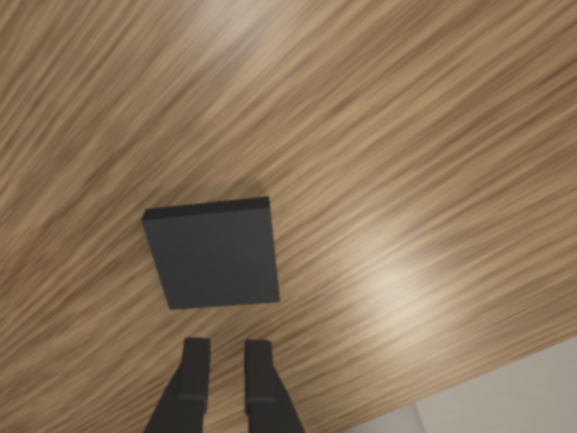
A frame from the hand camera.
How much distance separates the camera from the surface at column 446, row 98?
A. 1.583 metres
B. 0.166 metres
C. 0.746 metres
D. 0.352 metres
B

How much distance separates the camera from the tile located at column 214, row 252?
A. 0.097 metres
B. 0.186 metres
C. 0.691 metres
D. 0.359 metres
B

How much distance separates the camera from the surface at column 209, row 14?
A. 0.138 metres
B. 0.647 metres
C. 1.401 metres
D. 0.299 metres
A

